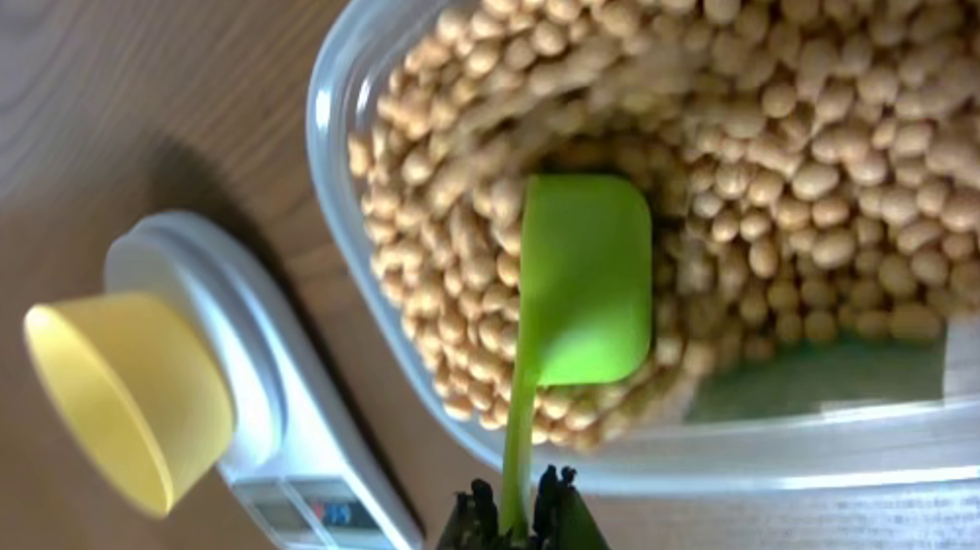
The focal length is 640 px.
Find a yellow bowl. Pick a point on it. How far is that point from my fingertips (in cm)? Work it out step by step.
Where the fingertips would meet: pixel (497, 544), depth ≈ 9.5 cm
Yellow bowl: pixel (122, 360), depth ≈ 27.8 cm
Forward = object depth − fingertip depth = 27.8 − 9.5 = 18.3 cm
Right of the fingertips ≈ -16.5 cm
Down from the fingertips ≈ -1.3 cm
Total distance = √(forward² + right² + down²) = √(18.3² + (-16.5)² + (-1.3)²) = 24.7 cm
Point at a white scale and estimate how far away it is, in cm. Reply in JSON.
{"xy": [297, 468], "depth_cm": 34.8}
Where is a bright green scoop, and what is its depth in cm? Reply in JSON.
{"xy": [586, 327], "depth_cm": 11.9}
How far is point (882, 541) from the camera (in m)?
0.187
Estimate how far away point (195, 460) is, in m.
0.303
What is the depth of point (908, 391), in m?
0.106
